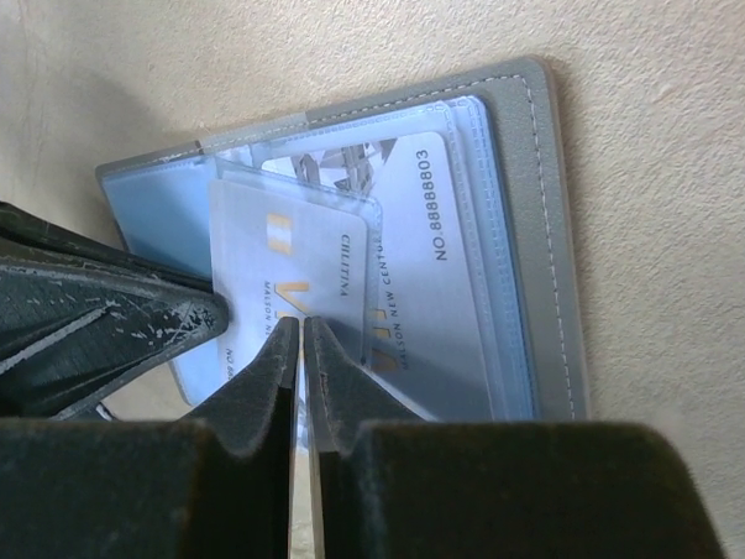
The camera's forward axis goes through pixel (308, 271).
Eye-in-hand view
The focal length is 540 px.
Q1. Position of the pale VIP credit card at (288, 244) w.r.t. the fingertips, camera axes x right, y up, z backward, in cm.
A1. (-0.4, 2.3, 0.1)

